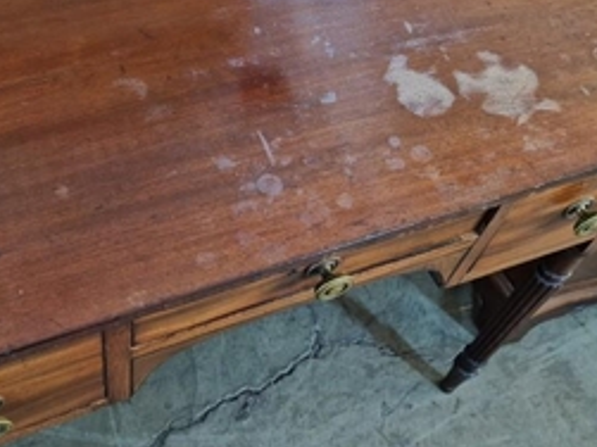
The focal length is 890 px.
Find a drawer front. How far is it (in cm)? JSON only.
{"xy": [303, 284], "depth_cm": 89.3}
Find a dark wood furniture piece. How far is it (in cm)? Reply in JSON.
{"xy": [158, 136], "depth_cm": 85.5}
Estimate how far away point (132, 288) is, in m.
0.762
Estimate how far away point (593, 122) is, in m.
0.897
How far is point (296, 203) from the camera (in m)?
0.821
